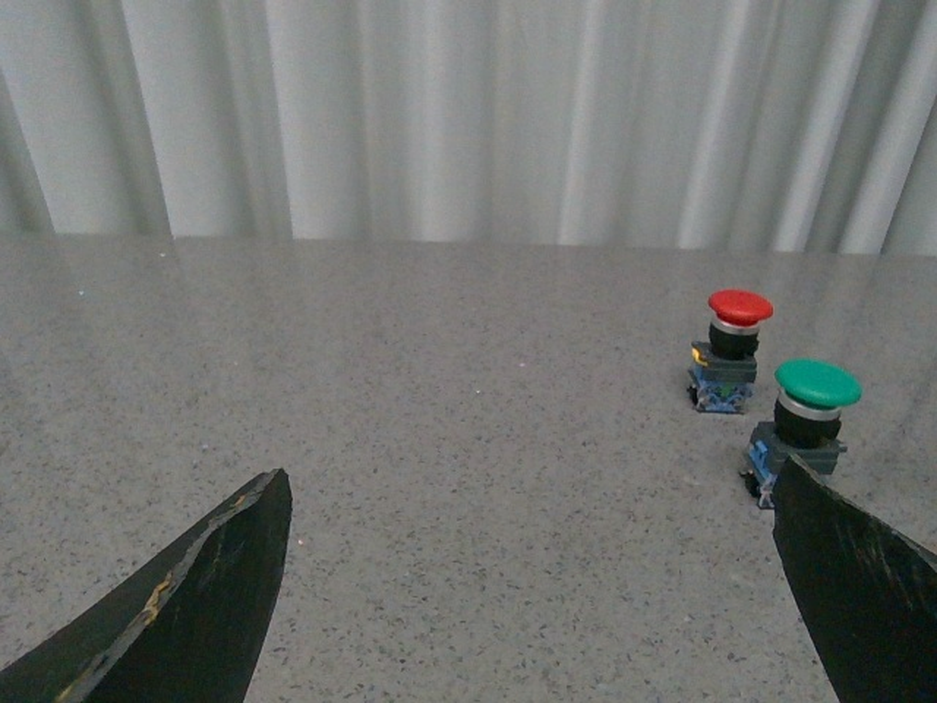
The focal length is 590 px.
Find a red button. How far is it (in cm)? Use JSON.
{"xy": [743, 308], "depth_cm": 35.1}
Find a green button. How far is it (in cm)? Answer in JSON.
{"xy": [811, 381], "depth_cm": 27.8}
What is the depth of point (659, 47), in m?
0.605
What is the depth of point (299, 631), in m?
0.240
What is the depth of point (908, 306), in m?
0.546
